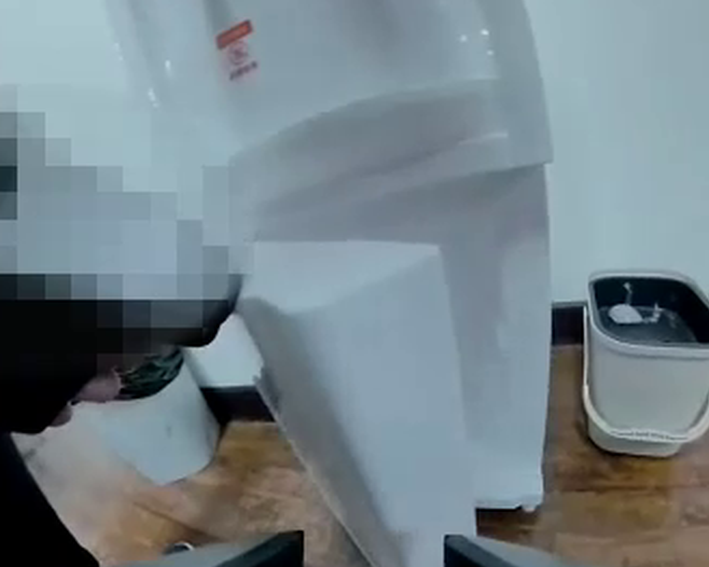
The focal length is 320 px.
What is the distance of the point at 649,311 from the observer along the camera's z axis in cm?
40.1

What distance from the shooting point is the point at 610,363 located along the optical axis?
298 millimetres

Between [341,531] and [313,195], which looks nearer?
[313,195]

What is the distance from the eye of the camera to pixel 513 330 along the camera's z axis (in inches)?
10.68

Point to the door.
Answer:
(358, 374)

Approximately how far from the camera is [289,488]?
0.46 m

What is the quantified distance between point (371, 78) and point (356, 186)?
3.15 inches

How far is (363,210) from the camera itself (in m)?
0.23

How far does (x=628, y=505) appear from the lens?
251 mm

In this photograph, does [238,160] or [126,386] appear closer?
[238,160]

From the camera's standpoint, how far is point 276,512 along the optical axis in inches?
16.43

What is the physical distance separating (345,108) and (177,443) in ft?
2.05

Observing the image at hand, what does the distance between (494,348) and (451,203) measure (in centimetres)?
14.2

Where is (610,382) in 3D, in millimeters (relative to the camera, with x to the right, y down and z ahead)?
(301, 99, 303)

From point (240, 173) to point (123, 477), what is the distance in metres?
0.80

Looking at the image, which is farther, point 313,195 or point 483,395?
point 483,395

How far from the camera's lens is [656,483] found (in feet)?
0.84

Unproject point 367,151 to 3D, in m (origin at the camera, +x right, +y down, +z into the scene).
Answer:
(0.007, -0.081, 0.203)
